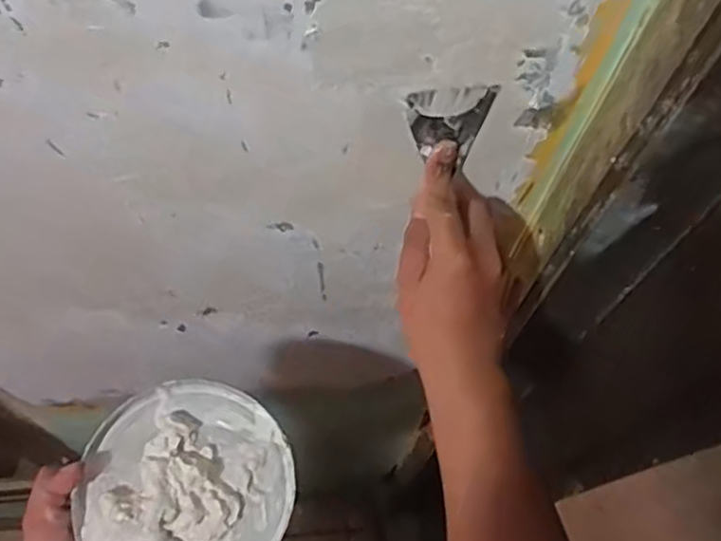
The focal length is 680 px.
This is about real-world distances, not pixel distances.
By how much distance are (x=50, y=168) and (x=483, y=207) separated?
0.940 ft

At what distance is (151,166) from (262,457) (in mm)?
225

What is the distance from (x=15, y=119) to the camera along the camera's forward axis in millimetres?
391

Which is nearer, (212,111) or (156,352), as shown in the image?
(212,111)

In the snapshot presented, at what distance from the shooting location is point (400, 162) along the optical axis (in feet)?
1.510

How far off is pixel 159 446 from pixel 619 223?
0.357 meters

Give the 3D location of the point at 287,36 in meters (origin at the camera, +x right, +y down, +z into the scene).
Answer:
(-0.038, -0.123, 0.354)

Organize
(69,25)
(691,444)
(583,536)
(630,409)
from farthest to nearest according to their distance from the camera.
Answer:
(583,536), (630,409), (691,444), (69,25)

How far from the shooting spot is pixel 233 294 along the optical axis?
0.643 metres

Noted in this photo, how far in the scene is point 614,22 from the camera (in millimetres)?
364

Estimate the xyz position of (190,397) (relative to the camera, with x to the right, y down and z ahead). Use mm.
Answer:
(-130, 96, 519)

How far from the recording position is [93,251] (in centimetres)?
54.8

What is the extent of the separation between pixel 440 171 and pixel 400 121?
45mm

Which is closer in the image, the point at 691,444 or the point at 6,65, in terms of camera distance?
the point at 6,65

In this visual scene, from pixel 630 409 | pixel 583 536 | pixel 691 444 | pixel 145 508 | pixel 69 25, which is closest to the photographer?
pixel 69 25

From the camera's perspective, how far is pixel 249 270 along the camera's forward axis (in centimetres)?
60.9

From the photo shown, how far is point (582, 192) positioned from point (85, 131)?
0.318 metres

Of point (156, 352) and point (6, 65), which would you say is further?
point (156, 352)

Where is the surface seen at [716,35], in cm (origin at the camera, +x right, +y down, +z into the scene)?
(16.4, -10.8, 31.3)

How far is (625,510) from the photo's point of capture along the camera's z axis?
638 millimetres

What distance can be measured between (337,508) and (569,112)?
1.545 meters

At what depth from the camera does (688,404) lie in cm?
51.7

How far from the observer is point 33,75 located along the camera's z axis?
1.198ft
